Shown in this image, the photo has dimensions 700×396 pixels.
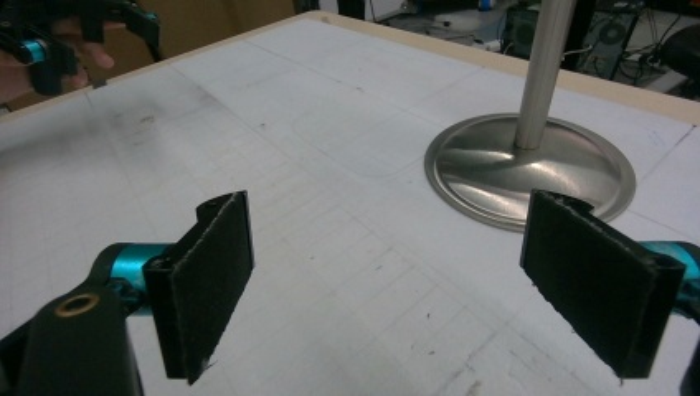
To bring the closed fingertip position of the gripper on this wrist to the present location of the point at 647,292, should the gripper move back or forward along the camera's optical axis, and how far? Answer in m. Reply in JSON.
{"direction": "back", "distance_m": 0.048}

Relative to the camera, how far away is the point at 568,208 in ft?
0.279

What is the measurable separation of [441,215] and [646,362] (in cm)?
18.1

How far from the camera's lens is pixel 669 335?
17.1 cm

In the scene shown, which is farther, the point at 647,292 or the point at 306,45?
the point at 306,45

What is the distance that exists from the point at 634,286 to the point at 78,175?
0.428m

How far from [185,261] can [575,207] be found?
8.8cm

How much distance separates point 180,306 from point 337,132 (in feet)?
0.967

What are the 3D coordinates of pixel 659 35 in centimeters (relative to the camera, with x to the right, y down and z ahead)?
(152.1, -79.6, 175.2)

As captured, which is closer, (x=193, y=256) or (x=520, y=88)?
(x=193, y=256)

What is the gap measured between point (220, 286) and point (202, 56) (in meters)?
0.585

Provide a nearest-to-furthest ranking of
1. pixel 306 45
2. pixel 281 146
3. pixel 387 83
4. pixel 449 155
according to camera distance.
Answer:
pixel 449 155, pixel 281 146, pixel 387 83, pixel 306 45

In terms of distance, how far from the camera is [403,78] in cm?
42.0

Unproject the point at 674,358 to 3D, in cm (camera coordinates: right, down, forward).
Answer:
(14.8, 7.4, 16.3)

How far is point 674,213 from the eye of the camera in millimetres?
225

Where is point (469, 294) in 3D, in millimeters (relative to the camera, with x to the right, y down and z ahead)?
(67, 54, 201)

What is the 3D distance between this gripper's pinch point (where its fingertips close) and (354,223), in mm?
143

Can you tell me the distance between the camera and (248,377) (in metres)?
0.183

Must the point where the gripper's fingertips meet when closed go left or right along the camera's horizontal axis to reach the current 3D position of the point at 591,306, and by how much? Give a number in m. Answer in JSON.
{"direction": "right", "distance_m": 0.044}

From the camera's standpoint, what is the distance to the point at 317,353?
187 millimetres

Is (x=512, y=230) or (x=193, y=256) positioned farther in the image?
(x=512, y=230)

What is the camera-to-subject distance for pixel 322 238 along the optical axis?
9.74 inches

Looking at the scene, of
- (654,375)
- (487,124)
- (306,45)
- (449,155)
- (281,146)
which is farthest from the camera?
(306,45)

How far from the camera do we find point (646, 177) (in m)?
0.252

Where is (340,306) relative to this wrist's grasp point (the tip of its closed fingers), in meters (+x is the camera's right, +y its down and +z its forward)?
(-0.014, 0.056, 0.094)

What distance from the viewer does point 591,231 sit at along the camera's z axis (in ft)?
0.252

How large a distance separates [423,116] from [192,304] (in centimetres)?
31.5
